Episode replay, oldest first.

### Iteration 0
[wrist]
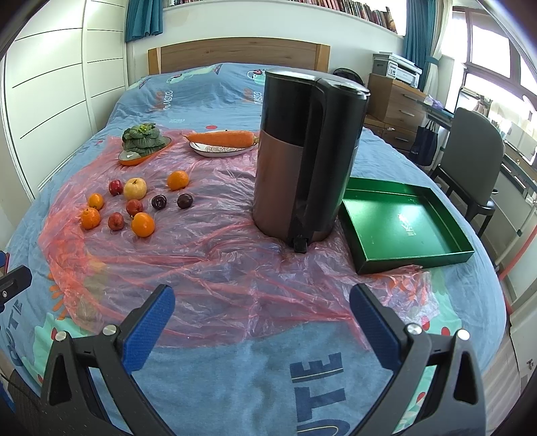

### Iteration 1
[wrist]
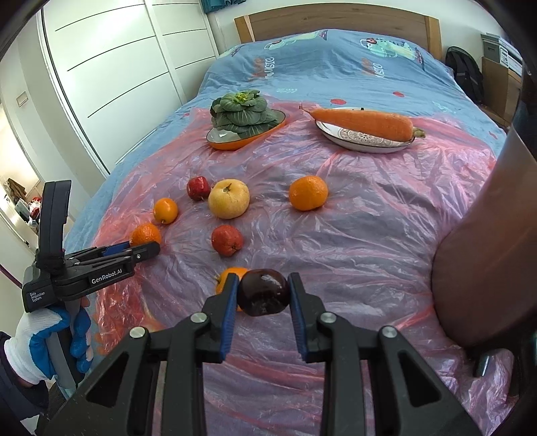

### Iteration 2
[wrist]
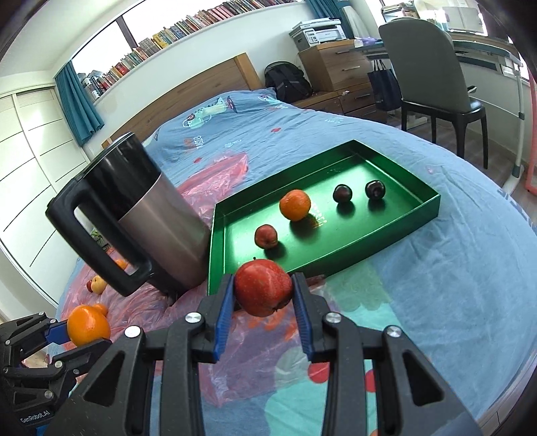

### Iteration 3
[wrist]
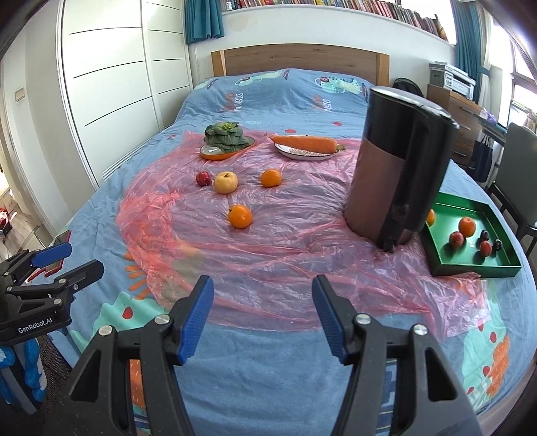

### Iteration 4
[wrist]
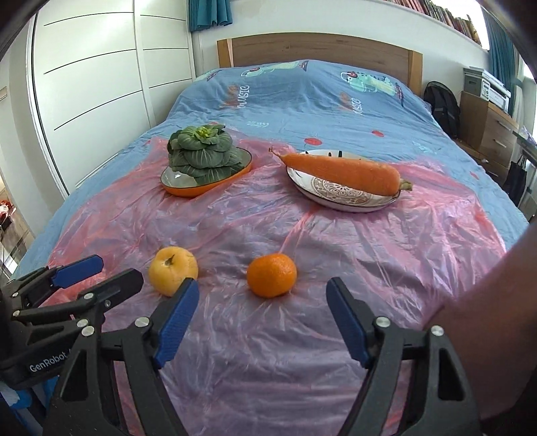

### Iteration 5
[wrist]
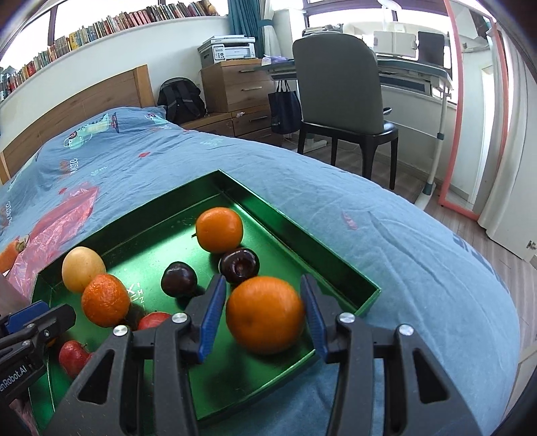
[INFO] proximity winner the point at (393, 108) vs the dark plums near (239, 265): the dark plums near (239, 265)
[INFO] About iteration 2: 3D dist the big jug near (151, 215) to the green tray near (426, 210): 33 cm
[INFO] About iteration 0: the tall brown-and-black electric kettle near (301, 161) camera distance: 22 cm
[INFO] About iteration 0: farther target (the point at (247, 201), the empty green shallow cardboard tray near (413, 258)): the point at (247, 201)
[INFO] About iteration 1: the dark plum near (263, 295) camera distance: 10 cm
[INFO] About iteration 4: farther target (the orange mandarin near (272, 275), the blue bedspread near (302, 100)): the blue bedspread
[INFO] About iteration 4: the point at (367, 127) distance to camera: 56 cm
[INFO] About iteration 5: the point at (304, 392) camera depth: 9 cm
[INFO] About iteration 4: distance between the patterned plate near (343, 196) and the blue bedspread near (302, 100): 69 cm
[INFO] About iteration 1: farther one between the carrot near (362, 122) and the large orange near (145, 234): the carrot
